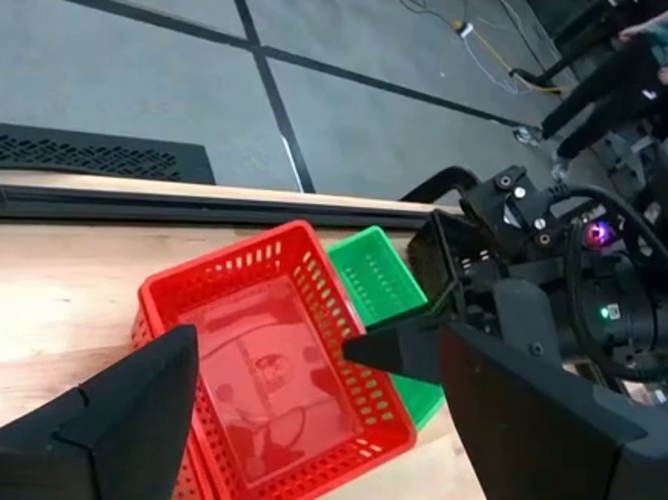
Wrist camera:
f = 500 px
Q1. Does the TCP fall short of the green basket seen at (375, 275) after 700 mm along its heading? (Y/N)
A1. N

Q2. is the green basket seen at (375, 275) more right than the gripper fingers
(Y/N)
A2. Y

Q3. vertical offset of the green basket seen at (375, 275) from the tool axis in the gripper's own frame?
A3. down: 120 mm

